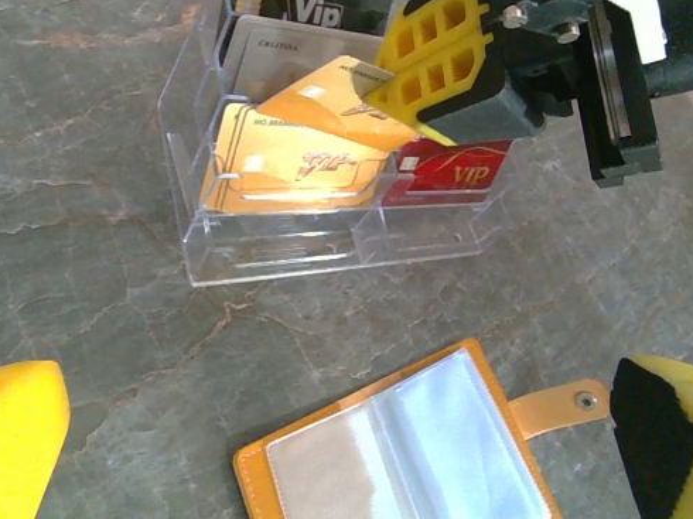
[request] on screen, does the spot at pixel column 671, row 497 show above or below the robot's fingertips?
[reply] The spot at pixel column 671, row 497 appears below the robot's fingertips in the photo.
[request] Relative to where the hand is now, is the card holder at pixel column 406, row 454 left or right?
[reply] Relative to the gripper, the card holder at pixel column 406, row 454 is on the right.
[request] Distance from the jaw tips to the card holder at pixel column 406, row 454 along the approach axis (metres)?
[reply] Along the tool axis, the card holder at pixel column 406, row 454 sits beyond the tool tip by 0.113 m.
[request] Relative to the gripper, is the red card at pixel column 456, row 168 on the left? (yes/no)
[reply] No
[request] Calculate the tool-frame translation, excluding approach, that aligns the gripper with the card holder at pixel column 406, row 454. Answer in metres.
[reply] Aligning the claw with the card holder at pixel column 406, row 454 in the gripper's frame takes 0.035 m to the right and 0.161 m down.
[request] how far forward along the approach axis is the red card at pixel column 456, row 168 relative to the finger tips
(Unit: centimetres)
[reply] The red card at pixel column 456, row 168 lies ahead of the gripper tips, along the gripper axis, by 22.5 cm.
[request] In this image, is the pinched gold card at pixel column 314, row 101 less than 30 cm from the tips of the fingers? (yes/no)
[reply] Yes
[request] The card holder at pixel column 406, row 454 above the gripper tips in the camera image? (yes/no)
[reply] No.
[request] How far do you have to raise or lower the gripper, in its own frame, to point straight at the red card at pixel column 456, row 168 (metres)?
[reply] The TCP, moving up or down in the tool frame to center on the red card at pixel column 456, row 168, needs to go 0.062 m down.
